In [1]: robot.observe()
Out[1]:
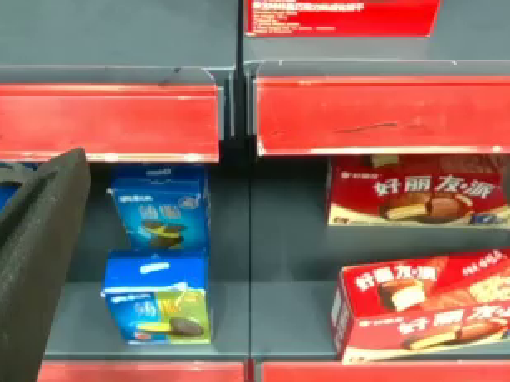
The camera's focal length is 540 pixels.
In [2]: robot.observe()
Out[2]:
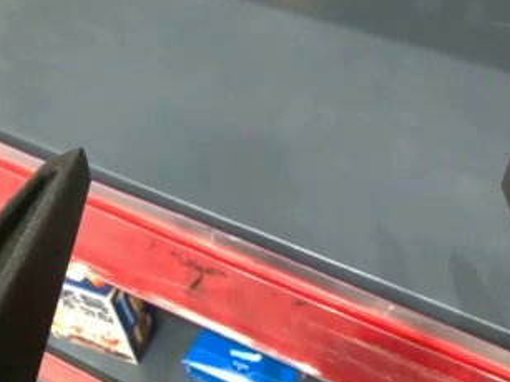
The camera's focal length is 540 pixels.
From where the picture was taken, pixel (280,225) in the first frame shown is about 649 millimeters away.
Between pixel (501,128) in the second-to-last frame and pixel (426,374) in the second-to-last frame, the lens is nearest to pixel (501,128) in the second-to-last frame.
